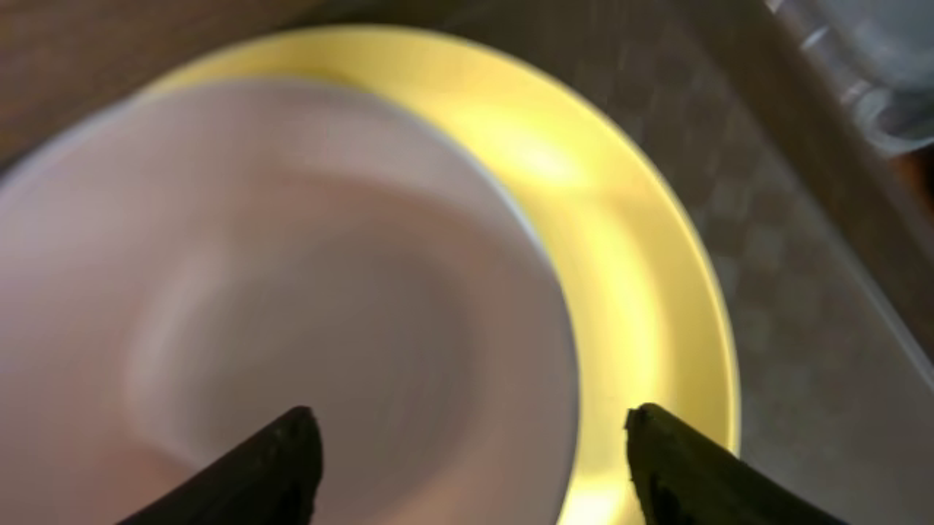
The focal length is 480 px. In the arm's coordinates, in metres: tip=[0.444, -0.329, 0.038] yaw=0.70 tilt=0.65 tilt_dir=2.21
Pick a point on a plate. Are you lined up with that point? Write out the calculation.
Plate: pixel (651, 292)
Going straight down, the gripper lands at: (459, 409)
Offset right in the image ≈ 0.053 m
Offset up in the image ≈ 0.033 m
Image right, in the arm's axes = (cos(yaw), sin(yaw)) = (cos(0.70), sin(0.70)) = (0.765, 0.644)
Image up, in the arm's axes = (-sin(yaw), cos(yaw)) = (-0.644, 0.765)
Move = offset right × image right + offset up × image up = 0.053 × (0.765, 0.644) + 0.033 × (-0.644, 0.765) = (0.019, 0.059) m
Goal = tip + move = (0.444, -0.329) + (0.019, 0.059) = (0.463, -0.270) m
Length of the move = √(0.019² + 0.059²) = 0.062 m
Lined up (within 0.02 m)? 0.062 ≥ 0.02, so no
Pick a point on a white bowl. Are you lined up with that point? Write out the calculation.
White bowl: pixel (292, 321)
Going straight down, the gripper lands at: (459, 409)
Offset right in the image ≈ -0.049 m
Offset up in the image ≈ 0.024 m
Image right, in the arm's axes = (cos(yaw), sin(yaw)) = (cos(0.70), sin(0.70)) = (0.765, 0.644)
Image up, in the arm's axes = (-sin(yaw), cos(yaw)) = (-0.644, 0.765)
Move = offset right × image right + offset up × image up = -0.049 × (0.765, 0.644) + 0.024 × (-0.644, 0.765) = (-0.053, -0.013) m
Goal = tip + move = (0.444, -0.329) + (-0.053, -0.013) = (0.391, -0.342) m
Length of the move = √((-0.053)² + (-0.013)²) = 0.055 m
Lined up (within 0.02 m)? 0.055 ≥ 0.02, so no
